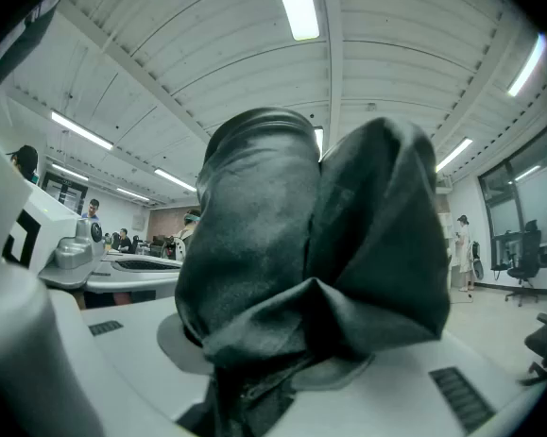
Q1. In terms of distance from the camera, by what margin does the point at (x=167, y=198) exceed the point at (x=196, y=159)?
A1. 242 cm

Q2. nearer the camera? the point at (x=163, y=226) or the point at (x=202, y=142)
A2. the point at (x=202, y=142)

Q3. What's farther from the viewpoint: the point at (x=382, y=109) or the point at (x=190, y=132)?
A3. the point at (x=190, y=132)

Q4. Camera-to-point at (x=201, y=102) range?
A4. 144 cm

